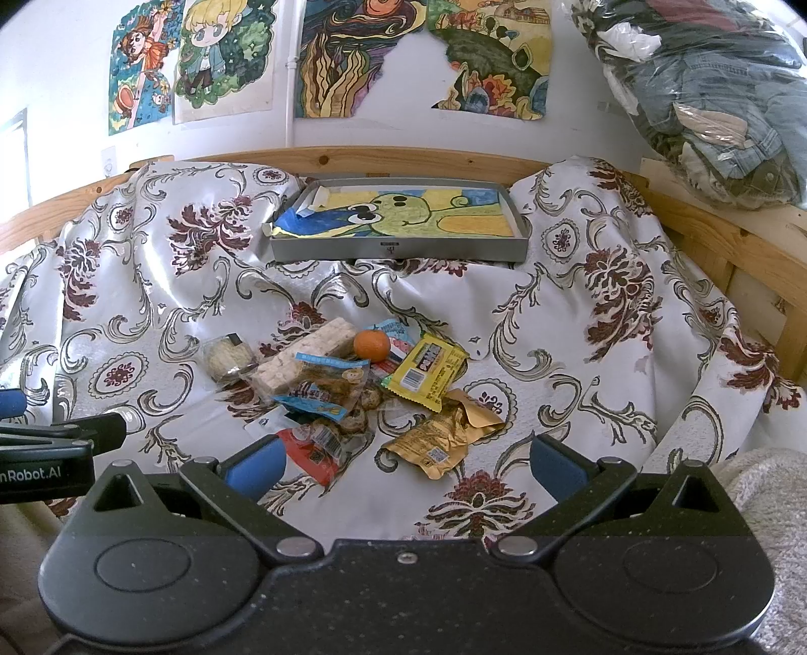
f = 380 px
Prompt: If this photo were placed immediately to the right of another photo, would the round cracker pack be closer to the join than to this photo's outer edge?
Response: yes

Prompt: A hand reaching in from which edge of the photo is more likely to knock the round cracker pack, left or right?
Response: left

